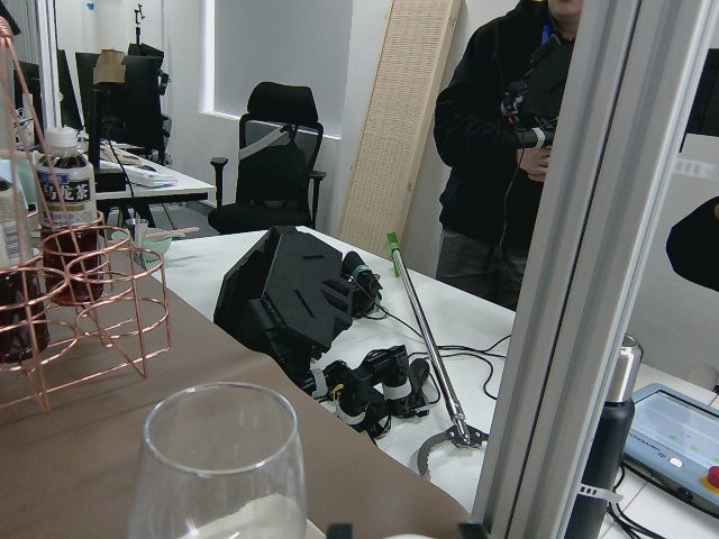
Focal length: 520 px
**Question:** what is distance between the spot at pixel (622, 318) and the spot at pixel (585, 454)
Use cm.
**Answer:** 10.1

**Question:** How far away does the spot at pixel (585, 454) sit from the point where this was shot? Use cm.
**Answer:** 35.1

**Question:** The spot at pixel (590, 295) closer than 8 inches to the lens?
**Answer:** no

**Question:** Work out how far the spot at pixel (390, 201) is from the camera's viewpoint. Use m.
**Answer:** 2.695

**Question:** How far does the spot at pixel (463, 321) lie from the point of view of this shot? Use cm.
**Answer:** 109.6

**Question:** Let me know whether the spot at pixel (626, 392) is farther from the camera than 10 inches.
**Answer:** yes

